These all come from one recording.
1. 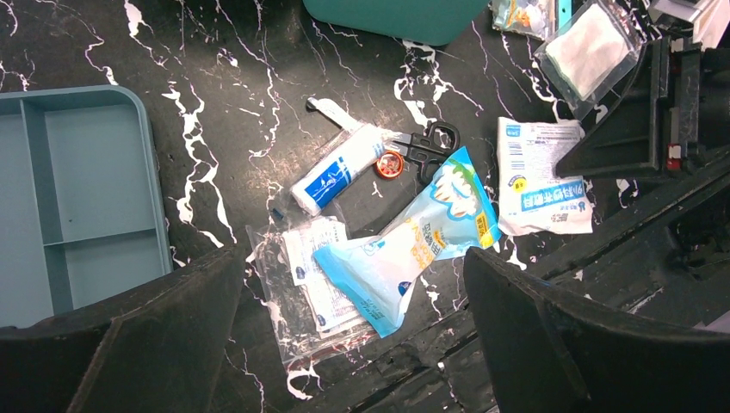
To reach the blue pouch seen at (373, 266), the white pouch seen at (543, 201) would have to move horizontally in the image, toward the left.
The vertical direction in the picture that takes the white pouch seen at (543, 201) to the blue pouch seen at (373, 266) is down.
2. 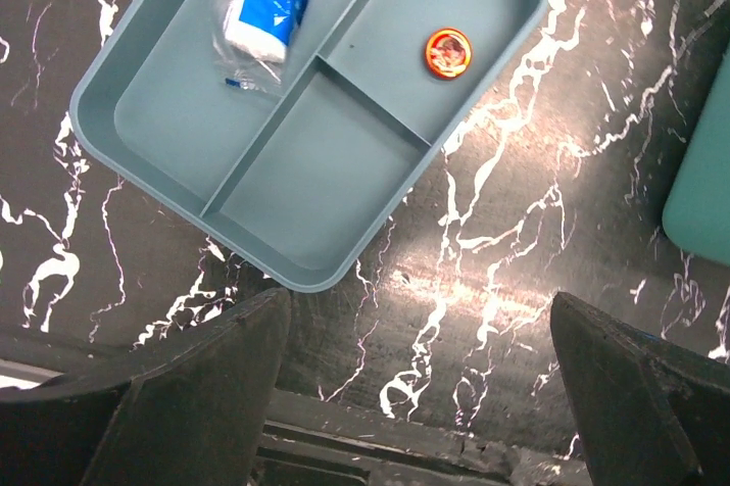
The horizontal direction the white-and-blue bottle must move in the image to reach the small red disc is right.
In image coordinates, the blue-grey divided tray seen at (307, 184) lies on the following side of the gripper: left.
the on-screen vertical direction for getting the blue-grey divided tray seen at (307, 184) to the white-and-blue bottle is up
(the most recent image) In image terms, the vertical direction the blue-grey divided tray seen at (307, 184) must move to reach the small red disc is up.
